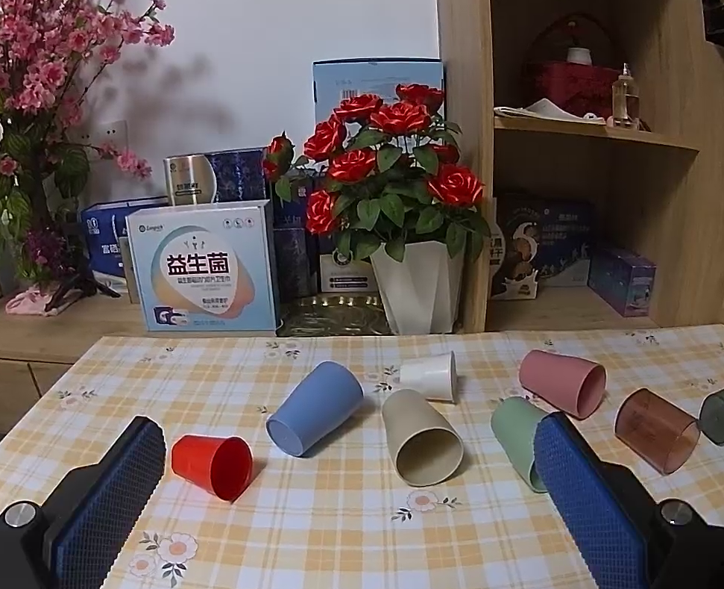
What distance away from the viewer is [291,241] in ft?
3.005

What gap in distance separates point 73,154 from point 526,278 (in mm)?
1063

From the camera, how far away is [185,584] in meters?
0.311

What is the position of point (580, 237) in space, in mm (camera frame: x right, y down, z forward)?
(501, -129, 964)

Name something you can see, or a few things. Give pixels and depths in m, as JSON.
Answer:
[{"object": "white box", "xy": [200, 275], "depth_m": 0.800}]

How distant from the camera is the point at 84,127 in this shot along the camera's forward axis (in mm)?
968

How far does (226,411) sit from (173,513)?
18.2cm

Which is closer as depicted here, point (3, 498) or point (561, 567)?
point (561, 567)

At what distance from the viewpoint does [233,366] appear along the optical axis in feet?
2.189

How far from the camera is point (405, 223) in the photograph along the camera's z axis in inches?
25.83

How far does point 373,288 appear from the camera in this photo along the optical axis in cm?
100.5

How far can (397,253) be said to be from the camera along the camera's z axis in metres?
0.650

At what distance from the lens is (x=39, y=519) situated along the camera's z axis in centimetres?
6.2

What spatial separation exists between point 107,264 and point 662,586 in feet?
3.831

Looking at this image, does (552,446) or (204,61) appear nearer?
(552,446)

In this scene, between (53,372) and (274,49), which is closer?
(53,372)

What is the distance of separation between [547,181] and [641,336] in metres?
0.440

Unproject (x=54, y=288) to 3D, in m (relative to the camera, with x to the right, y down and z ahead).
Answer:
(-0.774, -0.012, 0.970)
